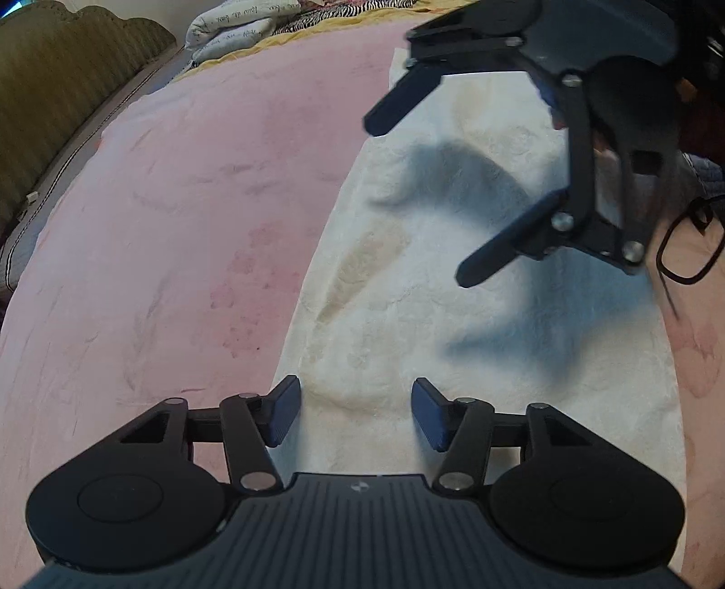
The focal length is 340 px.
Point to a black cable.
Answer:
(685, 280)

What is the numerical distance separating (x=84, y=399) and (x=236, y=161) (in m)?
0.251

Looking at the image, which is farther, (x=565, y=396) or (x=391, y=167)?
(x=391, y=167)

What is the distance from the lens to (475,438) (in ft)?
0.249

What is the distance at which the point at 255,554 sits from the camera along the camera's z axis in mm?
44

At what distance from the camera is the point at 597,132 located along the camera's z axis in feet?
0.306

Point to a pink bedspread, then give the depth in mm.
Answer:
(172, 217), 269 mm

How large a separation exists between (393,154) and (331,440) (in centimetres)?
19.7

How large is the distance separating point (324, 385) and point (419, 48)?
0.189 metres

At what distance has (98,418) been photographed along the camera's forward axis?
7.24 inches

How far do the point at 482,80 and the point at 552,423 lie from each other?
0.324 meters

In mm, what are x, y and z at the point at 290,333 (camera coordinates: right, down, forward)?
(-36, 15, 176)

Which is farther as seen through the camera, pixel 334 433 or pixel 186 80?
pixel 186 80

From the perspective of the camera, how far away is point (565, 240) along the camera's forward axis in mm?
109

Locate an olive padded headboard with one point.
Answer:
[59,91]

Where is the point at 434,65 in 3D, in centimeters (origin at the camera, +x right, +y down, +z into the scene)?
(4.1, -12.8, 14.5)

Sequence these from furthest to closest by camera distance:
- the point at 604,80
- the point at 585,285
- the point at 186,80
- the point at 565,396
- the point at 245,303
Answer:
the point at 186,80 → the point at 245,303 → the point at 585,285 → the point at 565,396 → the point at 604,80

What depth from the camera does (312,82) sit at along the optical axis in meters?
0.345

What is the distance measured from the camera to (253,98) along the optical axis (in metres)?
0.365

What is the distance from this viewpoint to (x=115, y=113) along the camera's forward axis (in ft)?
2.915
